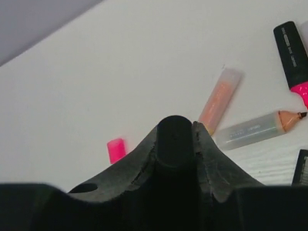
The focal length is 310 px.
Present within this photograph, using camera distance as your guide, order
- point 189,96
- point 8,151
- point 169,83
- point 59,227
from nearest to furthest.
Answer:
point 59,227 → point 189,96 → point 169,83 → point 8,151

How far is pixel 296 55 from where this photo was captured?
290mm

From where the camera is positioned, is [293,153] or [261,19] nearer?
[293,153]

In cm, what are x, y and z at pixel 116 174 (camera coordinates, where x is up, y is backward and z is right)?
(-1.6, -8.9, -1.0)

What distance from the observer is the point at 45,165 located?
57.6cm

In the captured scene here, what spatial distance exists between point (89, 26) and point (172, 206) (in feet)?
1.664

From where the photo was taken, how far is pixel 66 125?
1.818 ft

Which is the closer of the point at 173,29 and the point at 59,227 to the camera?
the point at 59,227

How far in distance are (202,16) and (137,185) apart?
13.98 inches

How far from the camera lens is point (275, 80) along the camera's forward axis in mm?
316

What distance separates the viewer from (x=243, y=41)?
0.349 metres

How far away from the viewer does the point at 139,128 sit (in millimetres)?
437

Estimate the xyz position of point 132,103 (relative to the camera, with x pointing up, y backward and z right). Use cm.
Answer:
(1.8, -45.4, -3.0)

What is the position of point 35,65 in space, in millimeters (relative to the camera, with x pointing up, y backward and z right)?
(107, -660, -247)

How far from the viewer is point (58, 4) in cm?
53.7

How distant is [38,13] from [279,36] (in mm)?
434

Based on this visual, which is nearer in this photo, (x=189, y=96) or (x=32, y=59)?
(x=189, y=96)

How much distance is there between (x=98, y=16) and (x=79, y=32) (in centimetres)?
5.3

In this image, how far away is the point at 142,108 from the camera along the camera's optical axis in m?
0.440

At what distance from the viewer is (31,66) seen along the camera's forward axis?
669 millimetres

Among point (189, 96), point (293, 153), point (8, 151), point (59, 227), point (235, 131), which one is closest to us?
point (59, 227)

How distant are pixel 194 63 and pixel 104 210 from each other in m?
0.359
